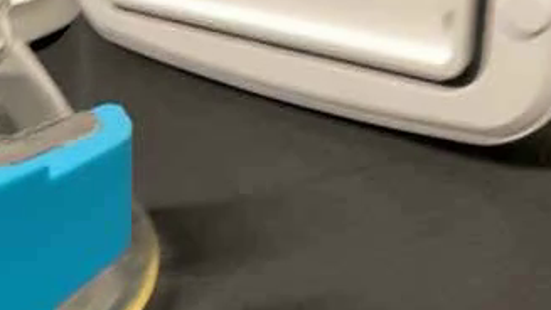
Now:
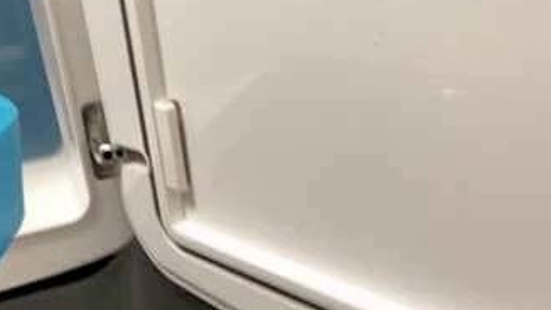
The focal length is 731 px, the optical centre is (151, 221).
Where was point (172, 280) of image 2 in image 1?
[111, 41]
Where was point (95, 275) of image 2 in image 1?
[52, 46]
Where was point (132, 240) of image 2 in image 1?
[79, 11]
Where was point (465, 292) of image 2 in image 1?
out of view
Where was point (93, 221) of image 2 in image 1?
out of view
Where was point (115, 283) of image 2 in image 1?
[69, 46]
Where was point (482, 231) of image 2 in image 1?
out of view
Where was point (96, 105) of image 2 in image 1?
out of view
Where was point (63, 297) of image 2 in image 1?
hidden
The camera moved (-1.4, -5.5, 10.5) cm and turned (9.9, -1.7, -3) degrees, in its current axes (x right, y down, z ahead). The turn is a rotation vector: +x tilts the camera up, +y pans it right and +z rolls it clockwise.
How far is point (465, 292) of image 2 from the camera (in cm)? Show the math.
Same point in image 1: out of view, so can't triangulate
Estimated depth ≈ 19.2 cm
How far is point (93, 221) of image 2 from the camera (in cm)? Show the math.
Same point in image 1: out of view, so can't triangulate
Estimated depth ≈ 32.7 cm
